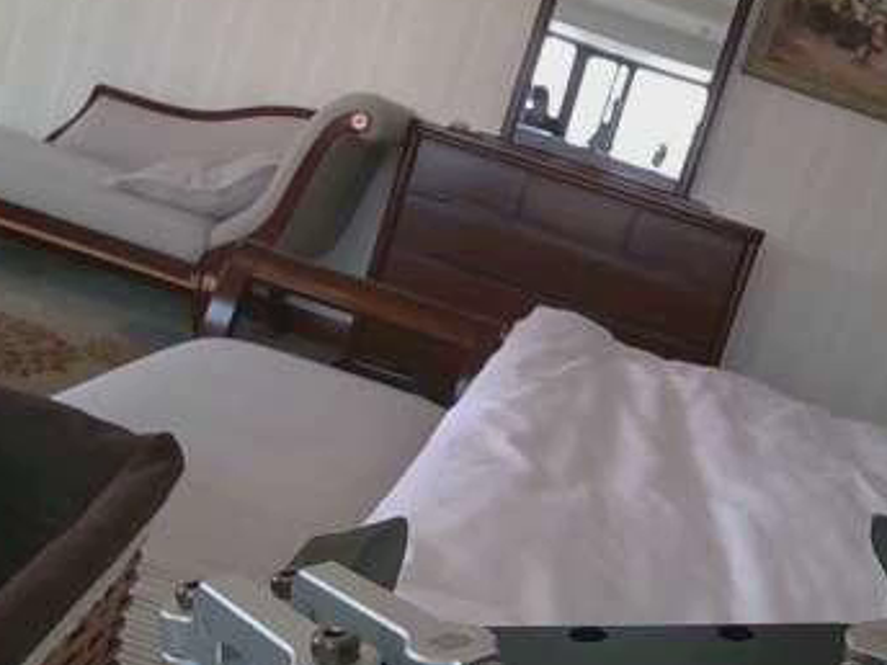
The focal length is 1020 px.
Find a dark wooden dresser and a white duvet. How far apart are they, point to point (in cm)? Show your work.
Dark wooden dresser: at (498, 228), depth ~ 312.6 cm
White duvet: at (609, 483), depth ~ 87.8 cm
Gap in the image plane ~ 48.6 cm
Depth gap = 312.6 - 87.8 = 224.8 cm
Straight-line distance = sqrt(gap in the image plane**2 + depth gap**2) = sqrt(48.6**2 + 224.8**2) = 230.0 cm
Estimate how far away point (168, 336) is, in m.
3.012
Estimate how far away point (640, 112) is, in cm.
354.1
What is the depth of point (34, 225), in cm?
287.4
